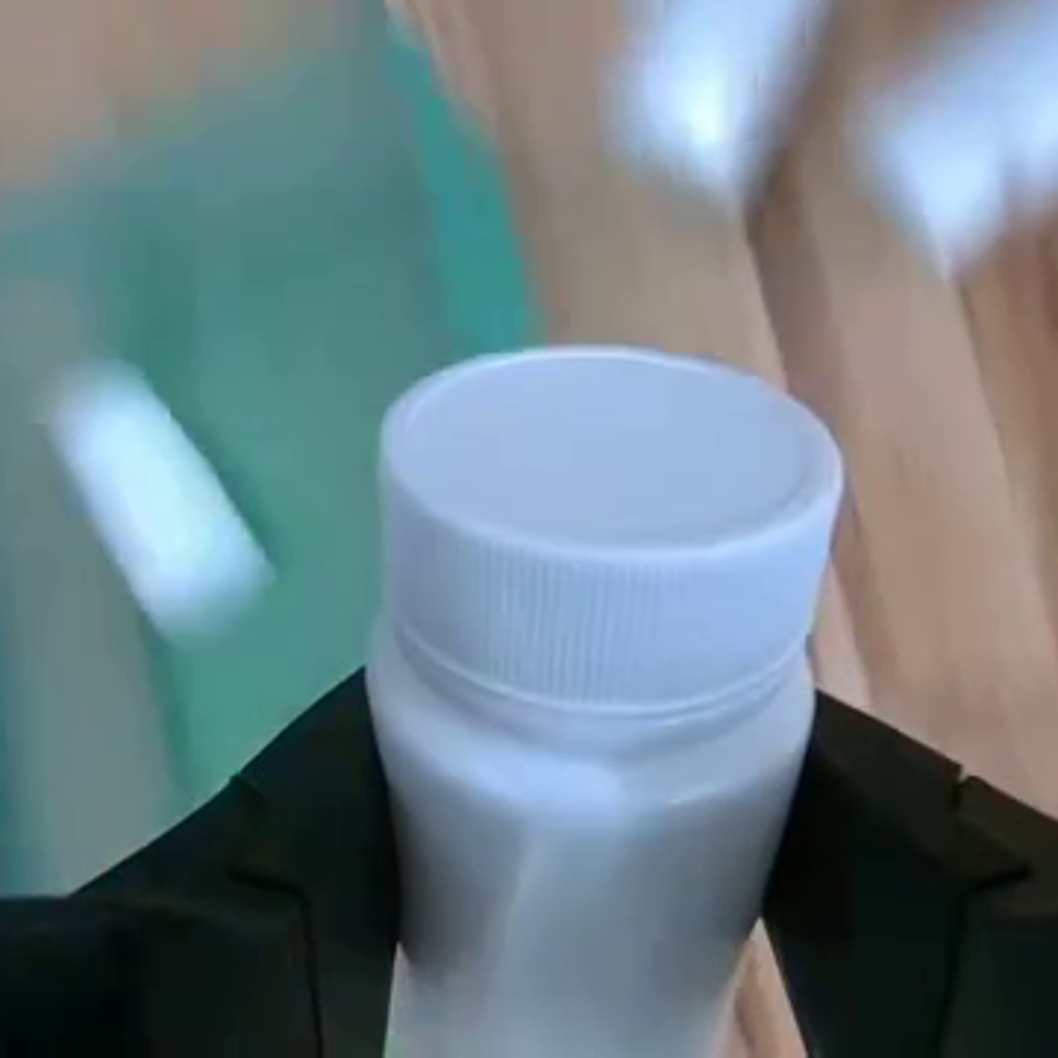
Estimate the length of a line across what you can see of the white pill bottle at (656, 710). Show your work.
True span ≈ 3.7 cm
Opposite edges: (370, 693), (813, 720)
Apparent span = √((813 - 370)² + (720 - 693)²) = 444 px
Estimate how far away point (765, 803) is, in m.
0.077
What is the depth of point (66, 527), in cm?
35.4
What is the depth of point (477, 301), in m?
0.286
